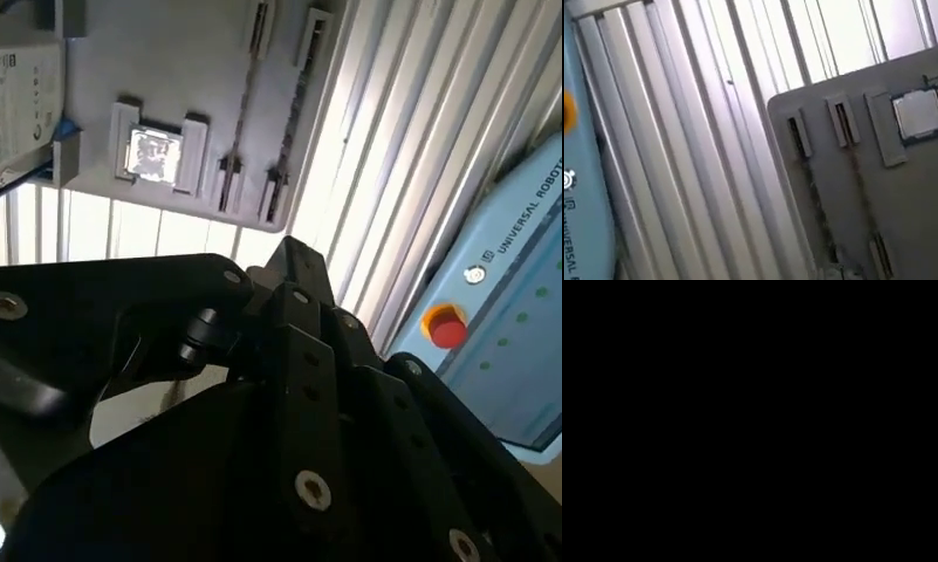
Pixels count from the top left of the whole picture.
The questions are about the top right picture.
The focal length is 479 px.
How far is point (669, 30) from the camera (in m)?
0.364
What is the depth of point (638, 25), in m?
0.363
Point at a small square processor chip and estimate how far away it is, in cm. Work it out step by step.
Location: (916, 112)
Edge pixels: (913, 90), (924, 136)
Apparent span = sqrt((924 - 913)^2 + (136 - 90)^2) = 47 px
Physical span: about 3.5 cm
Distance from the camera = focal length * physical span / apparent span = 479 * 3.5 / 47 = 35.7 cm
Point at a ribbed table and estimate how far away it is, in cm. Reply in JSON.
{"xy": [721, 69], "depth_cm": 36.7}
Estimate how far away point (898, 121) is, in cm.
35.0
